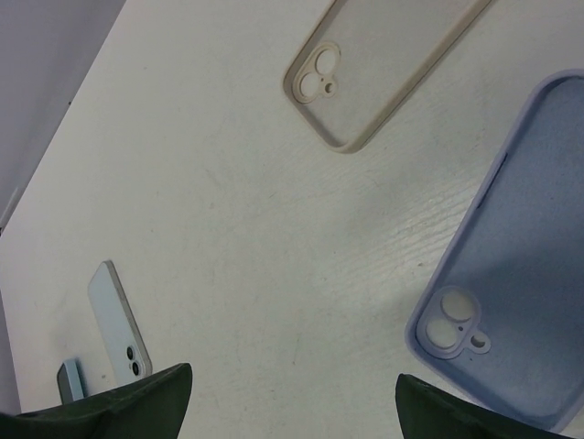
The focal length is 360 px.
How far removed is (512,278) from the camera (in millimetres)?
161

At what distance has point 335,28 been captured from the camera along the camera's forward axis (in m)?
0.20

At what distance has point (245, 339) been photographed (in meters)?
0.29

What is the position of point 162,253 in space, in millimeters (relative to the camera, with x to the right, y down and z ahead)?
(-123, 32, 342)

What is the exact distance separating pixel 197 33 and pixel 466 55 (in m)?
0.19

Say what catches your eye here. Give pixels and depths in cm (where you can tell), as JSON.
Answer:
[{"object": "empty lilac case", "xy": [521, 302], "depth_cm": 16.0}, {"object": "beige-rimmed clear case", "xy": [393, 64]}]

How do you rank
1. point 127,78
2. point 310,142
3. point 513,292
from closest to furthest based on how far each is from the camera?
point 513,292 → point 310,142 → point 127,78

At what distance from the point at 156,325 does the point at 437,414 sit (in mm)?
333

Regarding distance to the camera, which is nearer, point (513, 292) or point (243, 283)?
point (513, 292)

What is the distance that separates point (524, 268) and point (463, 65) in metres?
0.10

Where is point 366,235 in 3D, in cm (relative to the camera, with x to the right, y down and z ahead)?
(4.3, 0.9, 20.8)

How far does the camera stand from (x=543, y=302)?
0.507ft

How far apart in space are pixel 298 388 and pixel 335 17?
0.24 m

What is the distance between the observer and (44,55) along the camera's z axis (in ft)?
1.42

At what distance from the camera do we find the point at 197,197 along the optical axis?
11.66 inches

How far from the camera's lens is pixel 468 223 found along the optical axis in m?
0.17

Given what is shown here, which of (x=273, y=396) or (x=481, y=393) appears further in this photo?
(x=273, y=396)

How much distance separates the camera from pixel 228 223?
278 millimetres
